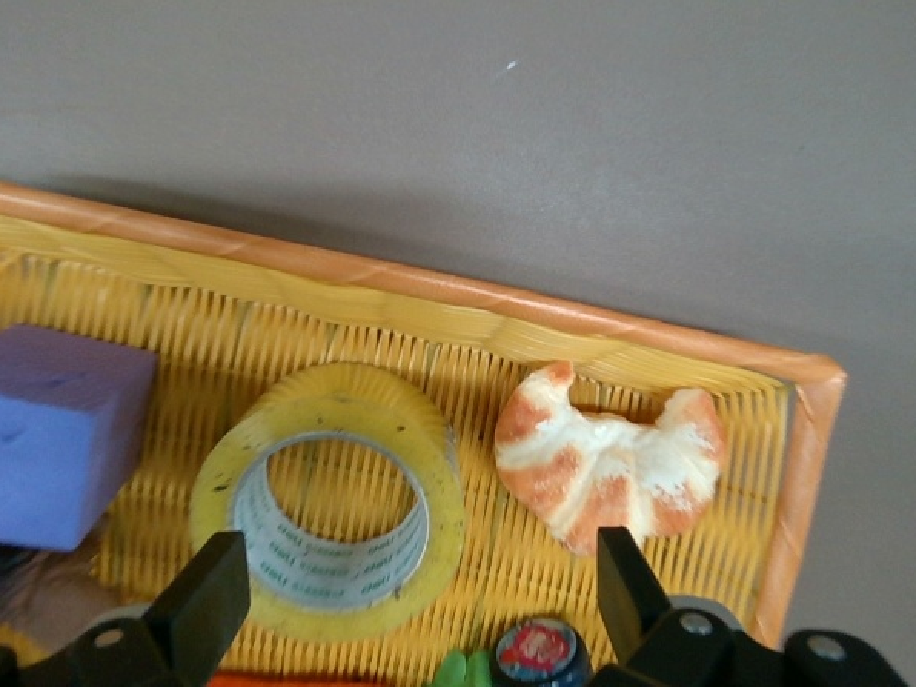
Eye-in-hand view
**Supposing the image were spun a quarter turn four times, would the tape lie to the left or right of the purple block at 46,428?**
Right.

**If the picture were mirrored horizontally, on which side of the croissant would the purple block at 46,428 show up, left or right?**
Right.

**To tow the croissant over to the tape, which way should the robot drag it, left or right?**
Left.

